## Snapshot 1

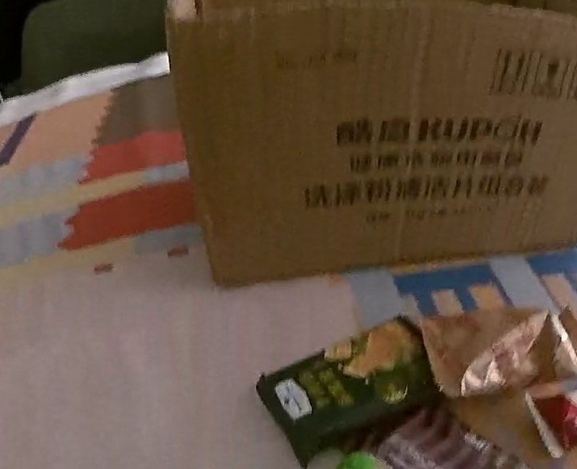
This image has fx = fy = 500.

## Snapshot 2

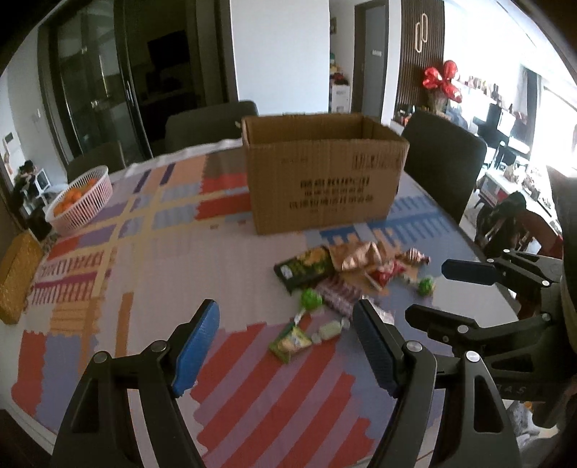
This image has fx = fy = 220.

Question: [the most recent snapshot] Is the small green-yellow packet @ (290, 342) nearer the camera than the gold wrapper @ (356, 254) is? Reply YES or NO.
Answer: YES

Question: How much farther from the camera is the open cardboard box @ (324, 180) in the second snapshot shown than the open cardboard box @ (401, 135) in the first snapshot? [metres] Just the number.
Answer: 0.067

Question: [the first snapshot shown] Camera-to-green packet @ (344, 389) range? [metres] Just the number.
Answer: 0.204

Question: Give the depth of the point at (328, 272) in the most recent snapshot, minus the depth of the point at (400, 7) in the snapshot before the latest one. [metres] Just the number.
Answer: 0.104

